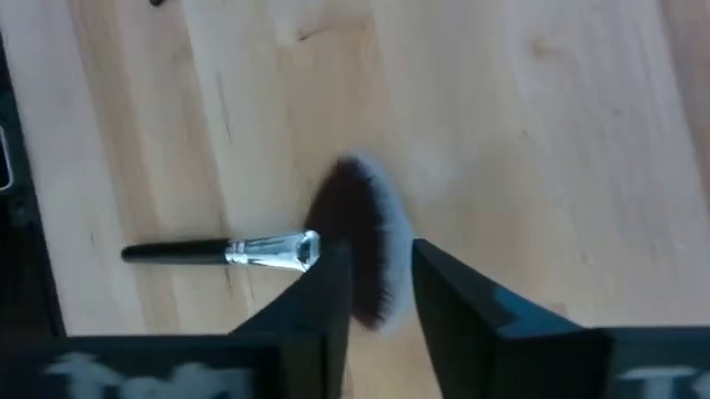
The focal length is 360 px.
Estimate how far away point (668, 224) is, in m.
0.114
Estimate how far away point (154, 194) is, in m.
0.191
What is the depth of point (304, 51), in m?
0.155
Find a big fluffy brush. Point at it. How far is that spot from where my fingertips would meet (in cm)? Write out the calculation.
Where the fingertips would meet: pixel (387, 258), depth ~ 10.9 cm
Big fluffy brush: pixel (356, 216), depth ~ 15.0 cm
Forward = object depth - fingertip depth = 15.0 - 10.9 = 4.1 cm
Right of the fingertips ~ -0.9 cm
Down from the fingertips ~ -1.0 cm
Distance = sqrt(forward**2 + right**2 + down**2) = sqrt(4.1**2 + (-0.9)**2 + (-1.0)**2) = 4.3 cm
